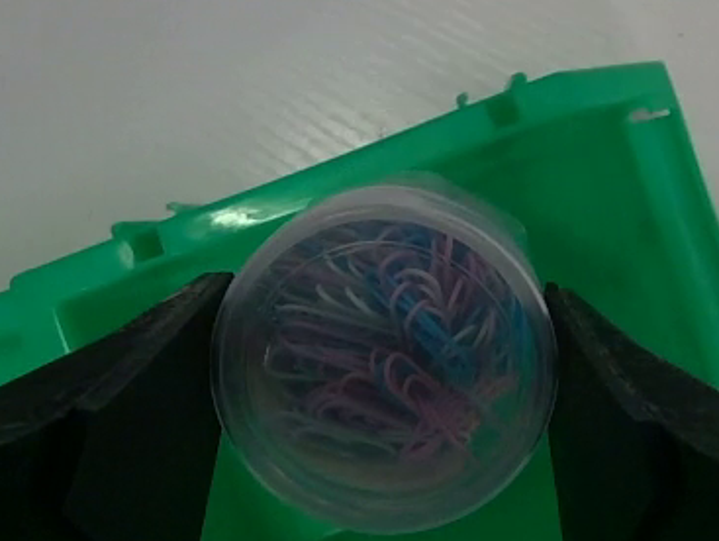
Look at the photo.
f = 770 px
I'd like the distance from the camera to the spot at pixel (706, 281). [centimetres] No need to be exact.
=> 21 centimetres
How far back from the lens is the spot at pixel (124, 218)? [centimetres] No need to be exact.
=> 27 centimetres
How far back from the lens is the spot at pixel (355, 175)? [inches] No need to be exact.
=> 7 inches
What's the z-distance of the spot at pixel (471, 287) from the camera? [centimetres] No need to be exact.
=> 14 centimetres
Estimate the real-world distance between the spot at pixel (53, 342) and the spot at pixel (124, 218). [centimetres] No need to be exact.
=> 9 centimetres
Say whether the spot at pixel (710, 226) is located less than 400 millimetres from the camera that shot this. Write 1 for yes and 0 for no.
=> 1
